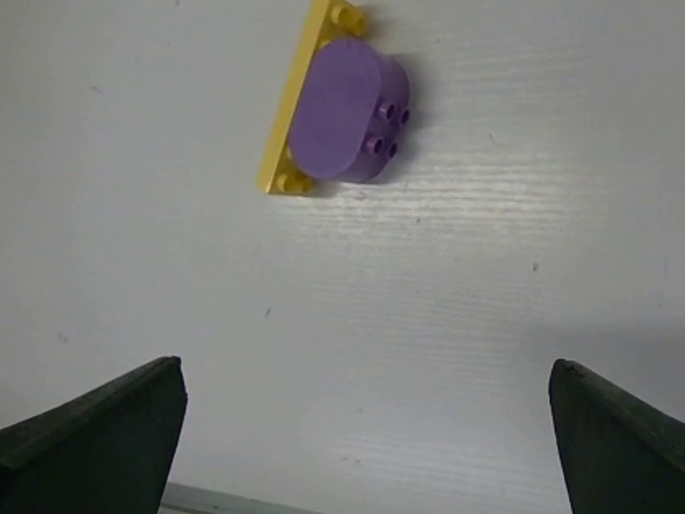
Prompt: Tell me the distance from the viewpoint to the surface at <388, 506>. A rough figure will do. Answer in a sentence.
Response: The estimated depth of the surface at <388, 506> from the camera is 0.32 meters.

Prompt: Tell me the distance from the viewpoint to the surface at <596, 146>. A rough figure will do. Answer in a sentence.
Response: The estimated depth of the surface at <596, 146> from the camera is 0.27 meters.

Prompt: Tell me the distance from the viewpoint to the surface at <126, 439>. A rough figure will do. Answer in a sentence.
Response: The estimated depth of the surface at <126, 439> from the camera is 0.12 meters.

Prompt: Tell me the distance from the viewpoint to the surface at <258, 374>. A rough figure will do. Answer in a sentence.
Response: The estimated depth of the surface at <258, 374> from the camera is 0.35 meters.

Prompt: Tell me the distance from the viewpoint to the surface at <516, 69>. A rough figure will do. Answer in a sentence.
Response: The estimated depth of the surface at <516, 69> from the camera is 0.28 meters.

